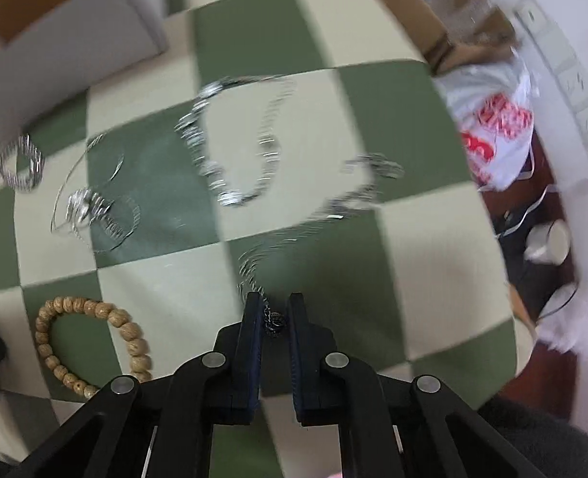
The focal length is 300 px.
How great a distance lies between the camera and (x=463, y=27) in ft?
1.504

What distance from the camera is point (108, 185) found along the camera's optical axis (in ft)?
0.447

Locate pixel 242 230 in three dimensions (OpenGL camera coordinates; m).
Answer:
(-0.024, 0.004, -0.135)

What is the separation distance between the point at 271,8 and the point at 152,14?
7.4 centimetres

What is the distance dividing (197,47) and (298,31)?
60mm

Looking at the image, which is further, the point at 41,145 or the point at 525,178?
the point at 525,178

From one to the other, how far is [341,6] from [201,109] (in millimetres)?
114

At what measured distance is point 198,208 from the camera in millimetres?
136

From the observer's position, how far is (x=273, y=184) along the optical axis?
0.137m

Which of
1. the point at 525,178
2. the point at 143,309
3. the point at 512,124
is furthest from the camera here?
the point at 525,178

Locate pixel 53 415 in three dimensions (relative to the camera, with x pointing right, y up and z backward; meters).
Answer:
(-0.162, -0.126, -0.126)

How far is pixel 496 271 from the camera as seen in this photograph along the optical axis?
0.443 ft

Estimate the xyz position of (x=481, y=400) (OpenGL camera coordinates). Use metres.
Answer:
(0.111, -0.095, -0.130)

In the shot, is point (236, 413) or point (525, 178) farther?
point (525, 178)

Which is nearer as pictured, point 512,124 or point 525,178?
point 512,124

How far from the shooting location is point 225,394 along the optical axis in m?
0.066

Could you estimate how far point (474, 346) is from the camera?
0.132 metres

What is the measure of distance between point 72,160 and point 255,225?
0.399 ft

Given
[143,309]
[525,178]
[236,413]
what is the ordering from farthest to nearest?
[525,178] > [143,309] > [236,413]

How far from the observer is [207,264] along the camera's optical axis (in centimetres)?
13.4

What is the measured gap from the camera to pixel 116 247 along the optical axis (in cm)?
13.4

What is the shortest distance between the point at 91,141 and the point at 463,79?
60.8 cm

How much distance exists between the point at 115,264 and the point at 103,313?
0.027 meters
